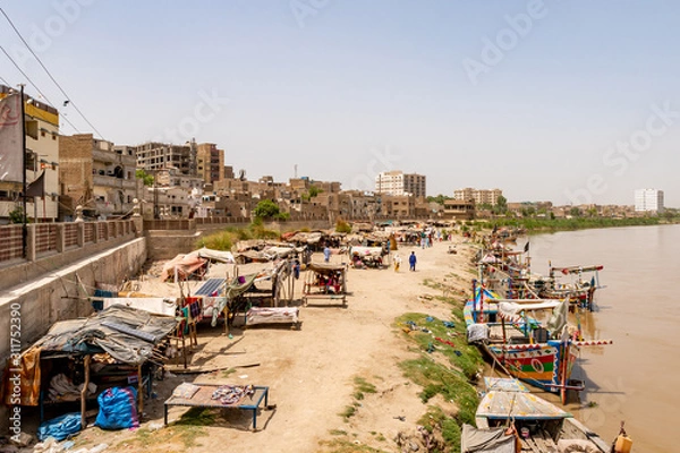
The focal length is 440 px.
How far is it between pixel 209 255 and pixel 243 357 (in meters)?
9.14

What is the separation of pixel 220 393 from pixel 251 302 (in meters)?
7.84

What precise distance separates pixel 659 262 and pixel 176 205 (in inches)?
2060

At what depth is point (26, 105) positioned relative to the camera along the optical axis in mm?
25469

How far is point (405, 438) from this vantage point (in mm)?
8008

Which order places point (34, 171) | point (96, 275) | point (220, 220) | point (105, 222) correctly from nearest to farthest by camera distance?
point (96, 275)
point (105, 222)
point (34, 171)
point (220, 220)

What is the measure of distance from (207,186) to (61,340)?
7092 centimetres

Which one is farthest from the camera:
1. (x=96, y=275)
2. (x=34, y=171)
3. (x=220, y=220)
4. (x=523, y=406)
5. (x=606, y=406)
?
(x=220, y=220)

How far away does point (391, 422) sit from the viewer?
8484 millimetres

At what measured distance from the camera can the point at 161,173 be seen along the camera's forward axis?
2544 inches

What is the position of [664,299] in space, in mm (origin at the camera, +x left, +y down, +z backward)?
(-19848, 4468, -26609)

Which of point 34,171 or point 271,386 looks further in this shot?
point 34,171

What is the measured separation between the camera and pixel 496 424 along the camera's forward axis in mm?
8914

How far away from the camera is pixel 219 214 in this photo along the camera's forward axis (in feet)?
179

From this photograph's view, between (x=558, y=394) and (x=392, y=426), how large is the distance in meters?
6.70

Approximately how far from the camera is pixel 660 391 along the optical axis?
43.1 feet

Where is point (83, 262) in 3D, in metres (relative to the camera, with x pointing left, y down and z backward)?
(8.15, 1.13, -13.82)

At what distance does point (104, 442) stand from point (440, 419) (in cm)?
622

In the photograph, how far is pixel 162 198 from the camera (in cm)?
4659

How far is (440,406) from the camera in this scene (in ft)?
31.7

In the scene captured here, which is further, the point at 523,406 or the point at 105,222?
the point at 105,222

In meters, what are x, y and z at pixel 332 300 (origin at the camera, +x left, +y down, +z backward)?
(0.31, 3.17, -18.59)

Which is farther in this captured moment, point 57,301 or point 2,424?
point 57,301
